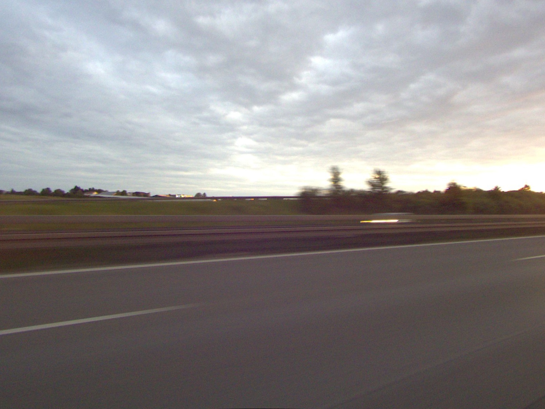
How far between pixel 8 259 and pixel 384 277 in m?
8.87

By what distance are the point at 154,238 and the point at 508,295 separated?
789 cm

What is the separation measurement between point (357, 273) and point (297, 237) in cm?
688

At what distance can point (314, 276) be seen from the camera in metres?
7.09

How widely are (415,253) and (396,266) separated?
280cm

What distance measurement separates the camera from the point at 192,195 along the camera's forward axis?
1710 inches

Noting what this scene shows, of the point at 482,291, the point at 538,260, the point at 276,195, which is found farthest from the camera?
the point at 276,195

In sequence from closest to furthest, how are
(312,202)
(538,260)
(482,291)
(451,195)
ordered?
(482,291) → (538,260) → (312,202) → (451,195)

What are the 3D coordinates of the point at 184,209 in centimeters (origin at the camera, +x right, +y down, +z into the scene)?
(-1026, 56, 3873)

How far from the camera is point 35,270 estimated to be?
23.2ft

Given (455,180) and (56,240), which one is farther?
(455,180)

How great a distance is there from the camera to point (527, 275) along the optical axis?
767cm

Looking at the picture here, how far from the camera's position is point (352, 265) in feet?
28.0

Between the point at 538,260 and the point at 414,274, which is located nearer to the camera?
the point at 414,274

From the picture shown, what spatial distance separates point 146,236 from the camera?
8874 mm

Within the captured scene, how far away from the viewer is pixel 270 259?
9128 millimetres

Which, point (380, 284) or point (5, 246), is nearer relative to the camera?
point (380, 284)

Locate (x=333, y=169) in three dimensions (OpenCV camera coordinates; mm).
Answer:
(9888, -5459, 54636)

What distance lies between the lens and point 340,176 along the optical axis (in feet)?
179

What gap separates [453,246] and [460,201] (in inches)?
2325

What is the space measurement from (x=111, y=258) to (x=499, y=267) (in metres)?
10.0

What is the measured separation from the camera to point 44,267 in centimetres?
734

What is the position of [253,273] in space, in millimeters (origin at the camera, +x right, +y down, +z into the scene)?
(-410, 1441, 7301)
